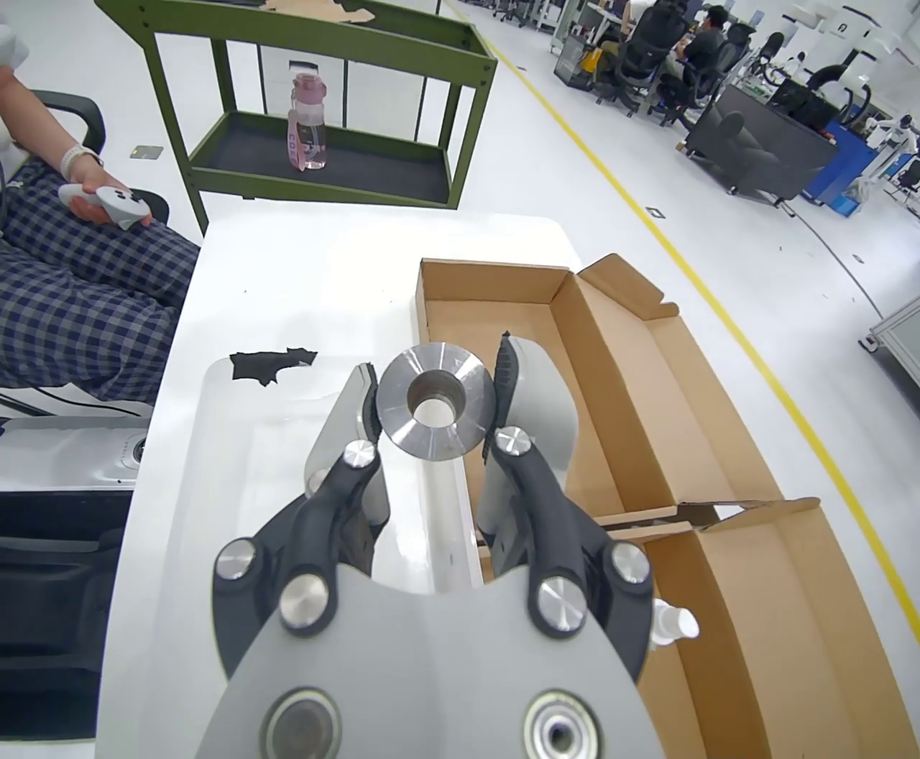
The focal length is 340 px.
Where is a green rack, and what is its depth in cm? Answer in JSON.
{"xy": [241, 157], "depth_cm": 89.2}
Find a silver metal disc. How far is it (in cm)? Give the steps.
Position in the image: (445, 372)
Opposite edges: (435, 343), (435, 461)
Apparent span = 461 − 343 = 118 px
True span ≈ 3.9 cm
Depth = focal length × true span ÷ apparent span = 340 × 3.9 ÷ 118 = 11.2 cm
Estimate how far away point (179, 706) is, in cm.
21.5
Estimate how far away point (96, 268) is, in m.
0.48
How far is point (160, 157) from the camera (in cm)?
147.9
